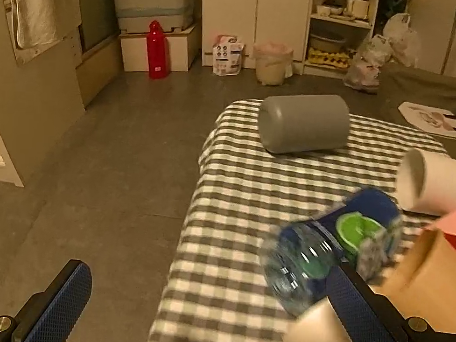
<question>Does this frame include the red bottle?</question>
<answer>Yes</answer>
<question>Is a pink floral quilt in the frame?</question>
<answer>No</answer>
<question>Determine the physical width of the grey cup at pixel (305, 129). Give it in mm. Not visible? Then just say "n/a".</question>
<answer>69</answer>
